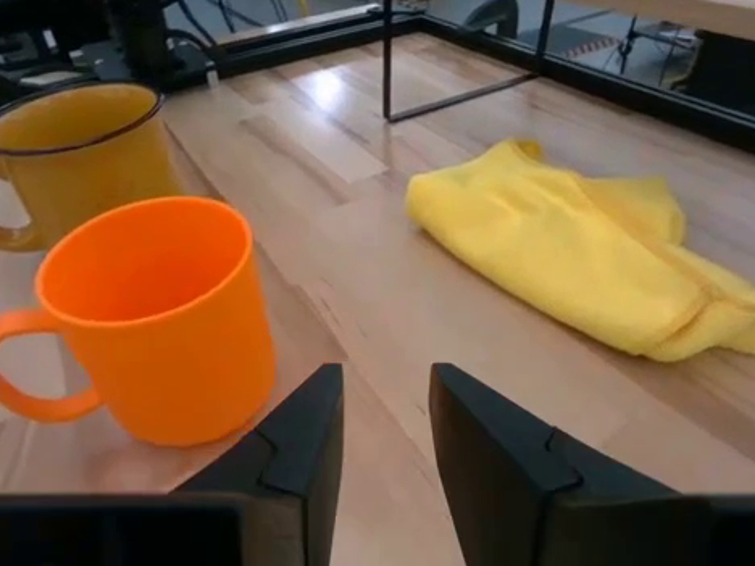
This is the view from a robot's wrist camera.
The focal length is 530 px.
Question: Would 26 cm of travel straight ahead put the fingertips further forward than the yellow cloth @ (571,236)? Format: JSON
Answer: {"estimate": true}

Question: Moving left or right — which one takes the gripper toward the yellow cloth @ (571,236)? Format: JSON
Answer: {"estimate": "right"}

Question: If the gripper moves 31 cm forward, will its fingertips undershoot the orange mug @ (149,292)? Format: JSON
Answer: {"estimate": false}

